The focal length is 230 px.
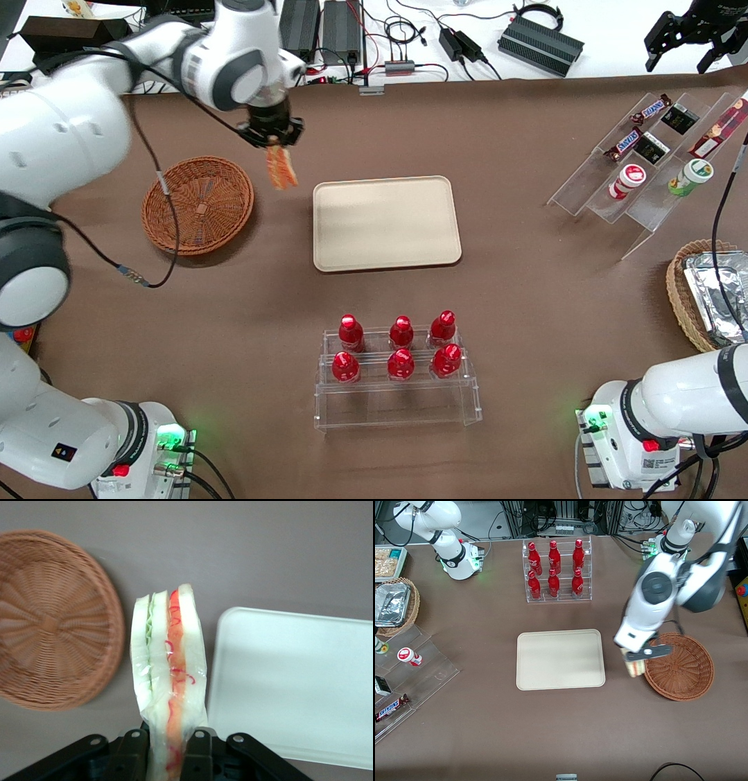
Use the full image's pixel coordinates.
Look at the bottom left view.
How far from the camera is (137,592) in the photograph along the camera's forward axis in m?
0.39

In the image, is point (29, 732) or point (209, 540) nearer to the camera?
point (209, 540)

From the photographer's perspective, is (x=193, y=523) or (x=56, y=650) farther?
(x=56, y=650)

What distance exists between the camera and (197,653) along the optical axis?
0.469 ft

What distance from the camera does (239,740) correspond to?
110 millimetres

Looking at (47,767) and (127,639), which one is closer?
(47,767)

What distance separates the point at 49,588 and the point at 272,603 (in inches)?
15.12

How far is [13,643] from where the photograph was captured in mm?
416

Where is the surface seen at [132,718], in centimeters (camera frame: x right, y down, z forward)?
(-10.7, 14.3, 43.5)

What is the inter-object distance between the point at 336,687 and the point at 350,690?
2.5cm

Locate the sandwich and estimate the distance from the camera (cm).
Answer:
(170, 676), 13.7 cm

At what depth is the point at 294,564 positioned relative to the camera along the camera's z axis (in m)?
0.37

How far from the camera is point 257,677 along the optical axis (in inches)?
15.84

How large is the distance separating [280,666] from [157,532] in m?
0.31

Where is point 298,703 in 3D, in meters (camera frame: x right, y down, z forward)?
(0.197, 0.106, 0.404)

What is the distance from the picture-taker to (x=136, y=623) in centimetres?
15.5

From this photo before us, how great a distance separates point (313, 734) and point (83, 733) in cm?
43.9

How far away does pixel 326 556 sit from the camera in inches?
14.22
